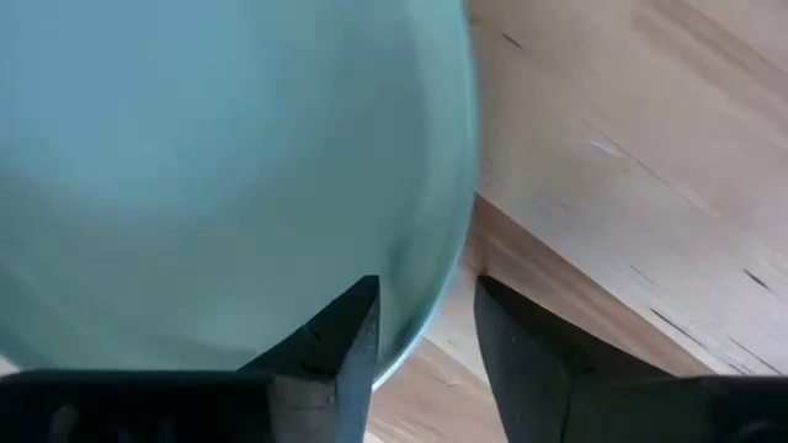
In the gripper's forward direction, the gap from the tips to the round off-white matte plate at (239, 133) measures 1.2 centimetres.
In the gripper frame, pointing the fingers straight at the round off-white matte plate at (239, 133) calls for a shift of 5.2 centimetres left and 4.2 centimetres up.
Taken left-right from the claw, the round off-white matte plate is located 5.2 centimetres left.
